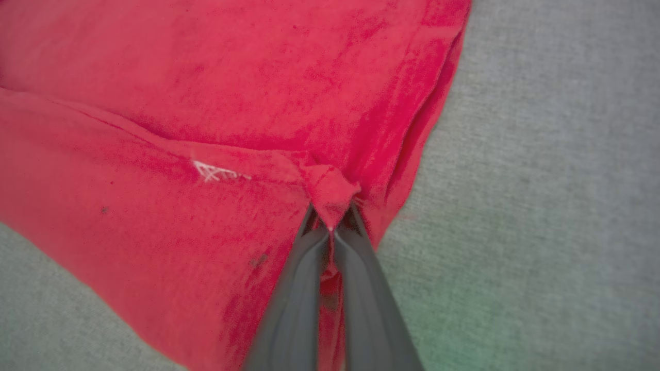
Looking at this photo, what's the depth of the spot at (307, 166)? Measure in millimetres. 100 mm.
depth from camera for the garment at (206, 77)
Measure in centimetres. 12.6 cm.
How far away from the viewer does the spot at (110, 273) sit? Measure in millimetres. 108 mm.
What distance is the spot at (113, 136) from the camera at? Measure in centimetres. 12.1 cm.
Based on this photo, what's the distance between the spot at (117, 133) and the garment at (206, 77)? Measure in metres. 0.051 m.
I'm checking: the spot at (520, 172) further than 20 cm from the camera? No.
